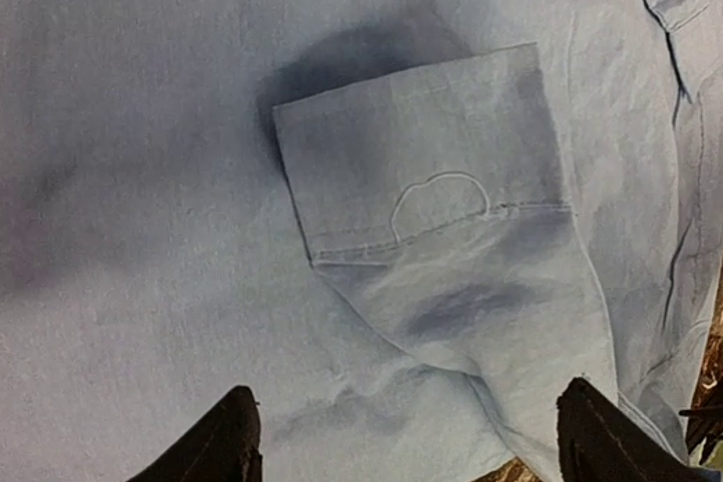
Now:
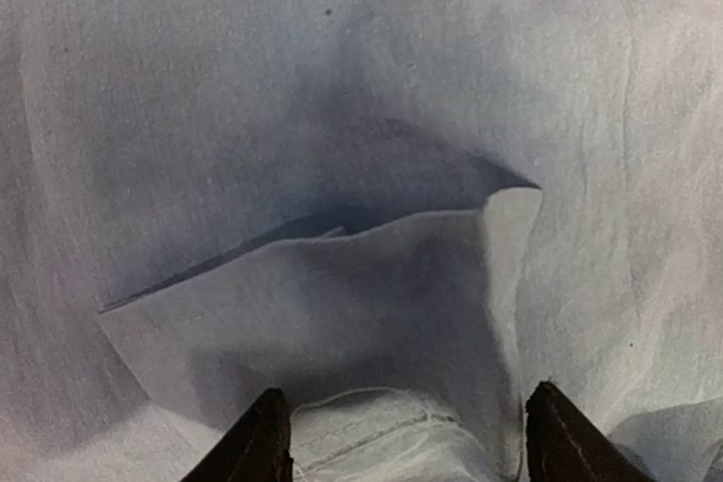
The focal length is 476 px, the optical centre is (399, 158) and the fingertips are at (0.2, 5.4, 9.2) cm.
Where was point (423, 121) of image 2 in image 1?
[460, 34]
